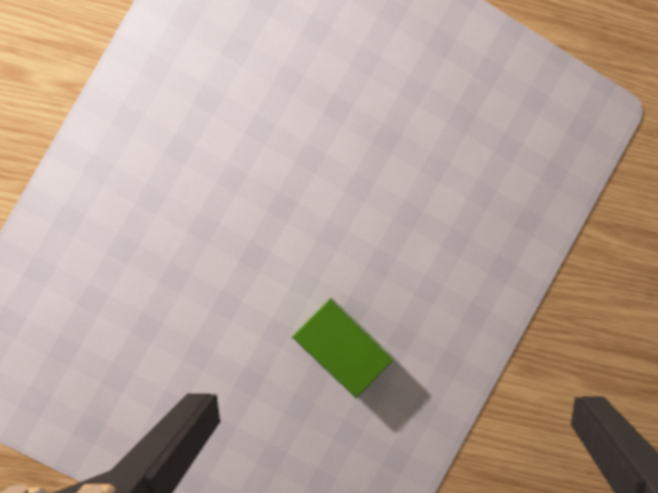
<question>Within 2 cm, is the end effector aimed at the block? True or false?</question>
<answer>false</answer>
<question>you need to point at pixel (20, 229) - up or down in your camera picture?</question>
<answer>up</answer>
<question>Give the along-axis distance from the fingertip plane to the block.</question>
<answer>13.0 cm</answer>
